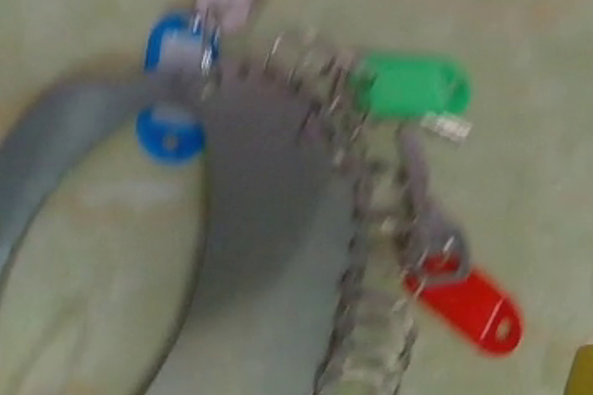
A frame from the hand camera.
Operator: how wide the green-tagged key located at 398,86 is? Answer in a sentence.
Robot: The estimated width of the green-tagged key located at 398,86 is 23 millimeters.
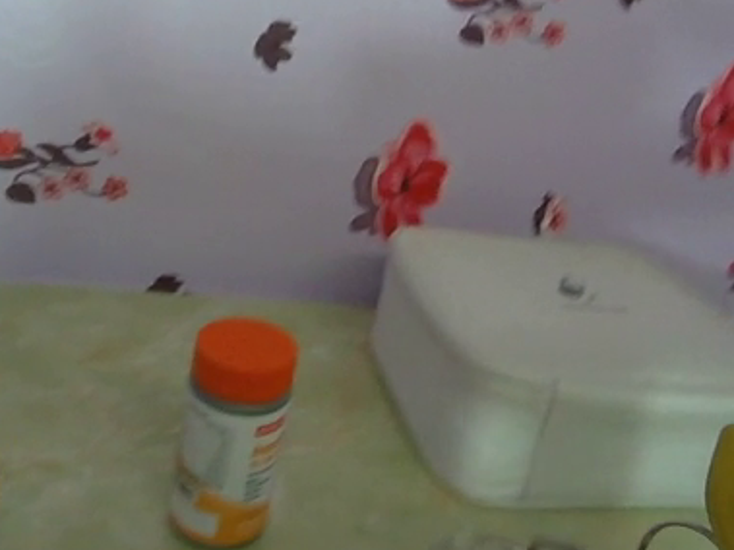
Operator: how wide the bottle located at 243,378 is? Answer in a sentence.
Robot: The estimated width of the bottle located at 243,378 is 48 millimeters.
